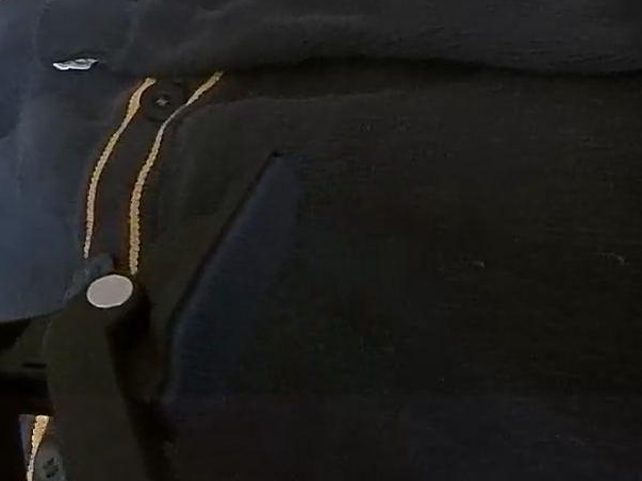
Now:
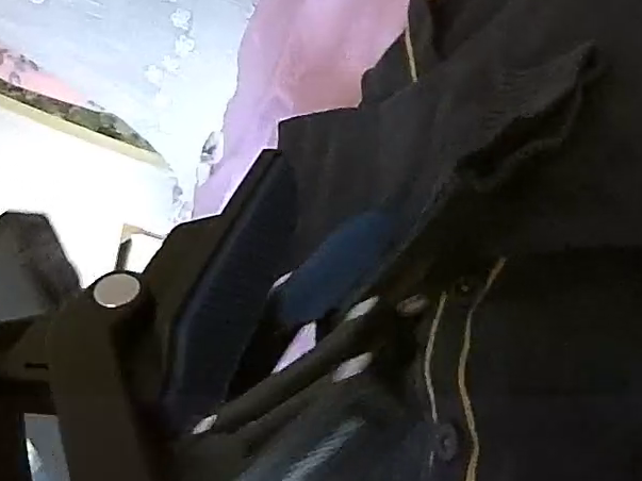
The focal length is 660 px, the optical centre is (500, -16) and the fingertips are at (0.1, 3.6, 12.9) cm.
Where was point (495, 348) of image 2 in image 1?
[183, 162]
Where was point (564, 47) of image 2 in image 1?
out of view
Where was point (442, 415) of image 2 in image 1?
[97, 247]
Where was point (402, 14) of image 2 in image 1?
out of view
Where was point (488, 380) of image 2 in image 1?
[169, 201]
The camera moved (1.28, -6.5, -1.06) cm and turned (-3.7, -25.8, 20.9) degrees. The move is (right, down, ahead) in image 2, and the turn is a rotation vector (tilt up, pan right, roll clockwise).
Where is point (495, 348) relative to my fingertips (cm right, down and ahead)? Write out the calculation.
In image 1: (183, 162)
Lens distortion: too large to triangulate
Depth ≈ 18.4 cm
Right of the camera ≈ -0.2 cm
Down from the camera ≈ 11.4 cm
From the fingertips = (right, down, depth) - fingertips = (-0.2, 11.4, 18.4) - (0.1, 3.6, 12.9) = (-0.3, 7.8, 5.5) cm
Is that point where the fingertips would close? no
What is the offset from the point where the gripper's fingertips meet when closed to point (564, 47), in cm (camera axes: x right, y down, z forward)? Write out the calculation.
In image 1: out of view, so can't triangulate
Depth ≈ 21.2 cm
Right of the camera = (x - centre x) * depth / focal length = (564 - 500) * 21.2 / 660 = 2.1 cm
Down from the camera = (y - centre y) * depth / focal length = (47 - (-16)) * 21.2 / 660 = 2.0 cm
From the fingertips = (right, down, depth) - fingertips = (2.1, 2.0, 21.2) - (0.1, 3.6, 12.9) = (2.0, -1.6, 8.3) cm
Is that point where the fingertips would close? no
